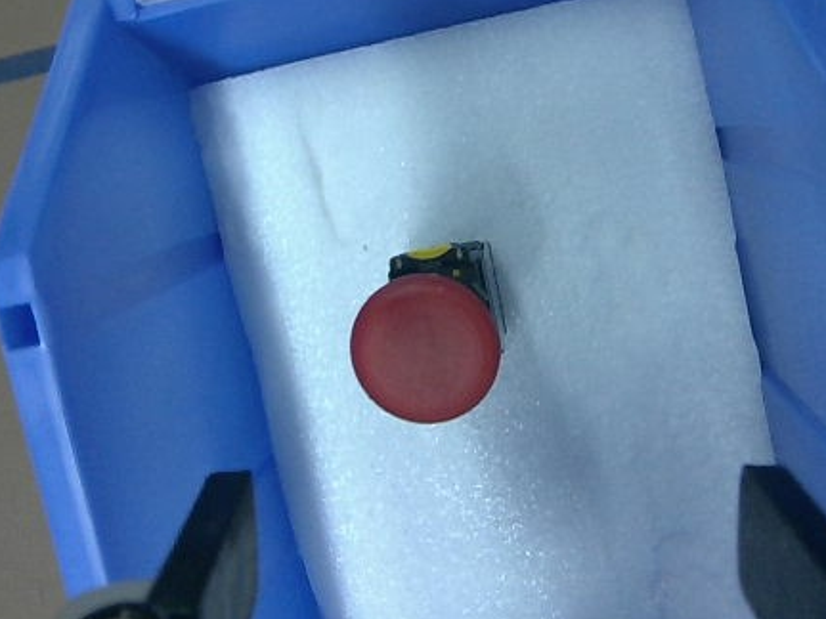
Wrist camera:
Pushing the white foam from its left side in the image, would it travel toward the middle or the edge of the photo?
The edge
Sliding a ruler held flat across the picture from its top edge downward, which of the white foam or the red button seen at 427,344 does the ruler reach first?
The white foam
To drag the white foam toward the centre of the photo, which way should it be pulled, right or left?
Left
